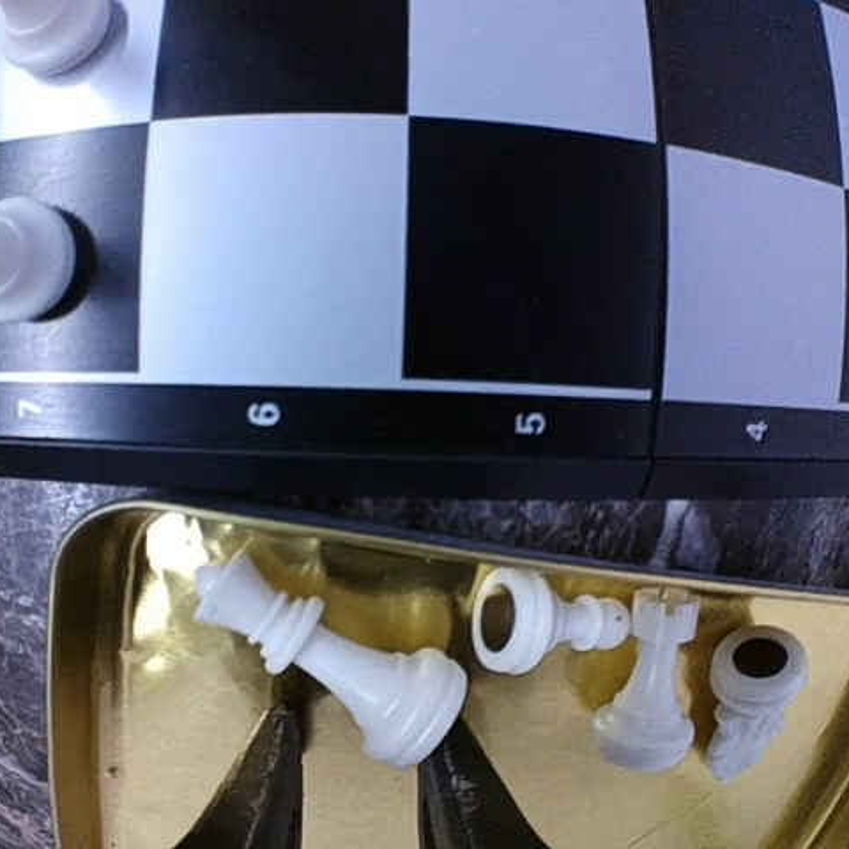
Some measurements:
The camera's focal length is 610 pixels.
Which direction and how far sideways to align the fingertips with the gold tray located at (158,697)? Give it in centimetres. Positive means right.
-3.5
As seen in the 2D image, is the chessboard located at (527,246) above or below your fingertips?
above
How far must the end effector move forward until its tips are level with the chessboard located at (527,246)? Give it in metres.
0.008
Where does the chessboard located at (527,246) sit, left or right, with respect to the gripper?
right
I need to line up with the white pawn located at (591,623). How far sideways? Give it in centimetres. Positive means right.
+3.5
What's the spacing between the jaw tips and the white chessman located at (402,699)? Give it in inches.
0.9
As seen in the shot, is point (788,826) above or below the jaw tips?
below
